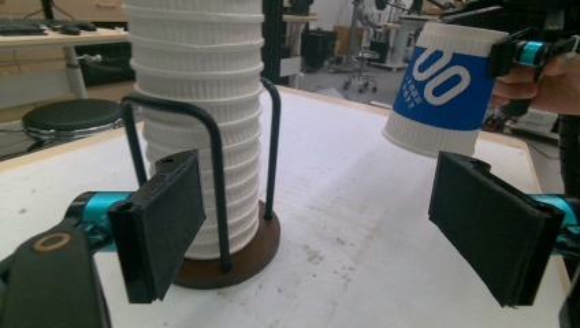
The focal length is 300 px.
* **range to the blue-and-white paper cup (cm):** 22
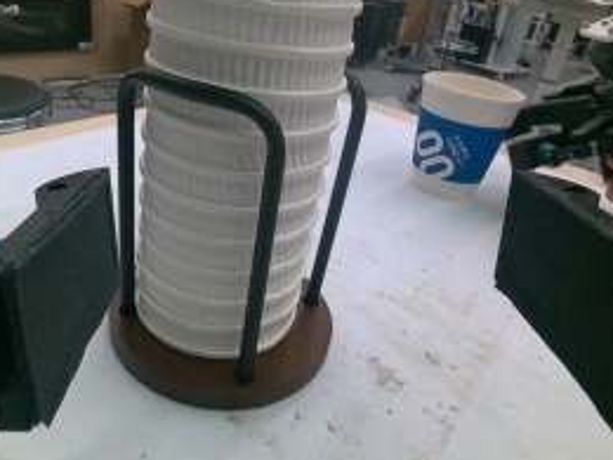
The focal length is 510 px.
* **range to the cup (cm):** 39
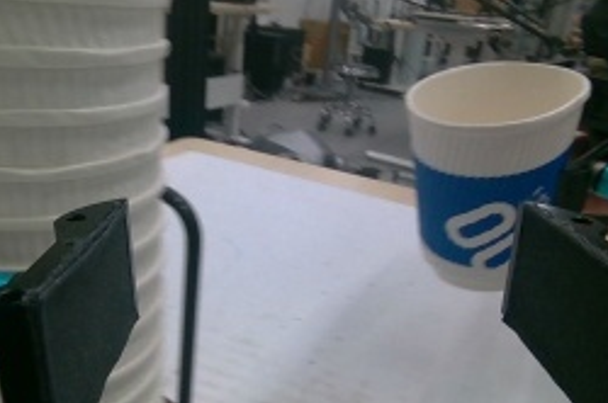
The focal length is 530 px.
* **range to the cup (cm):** 25
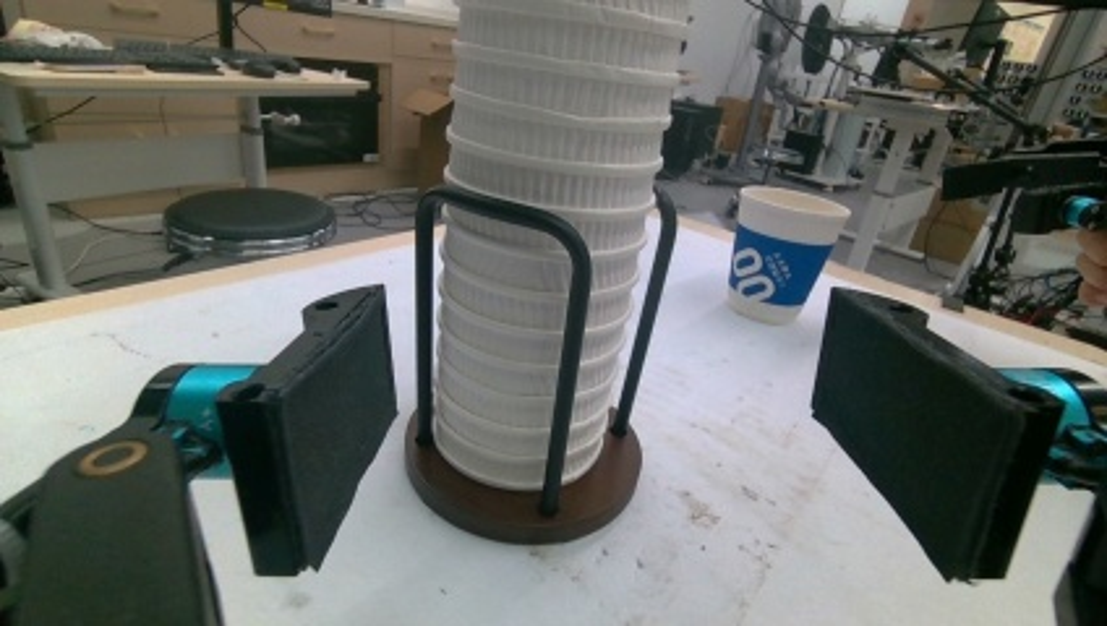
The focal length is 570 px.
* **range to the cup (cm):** 40
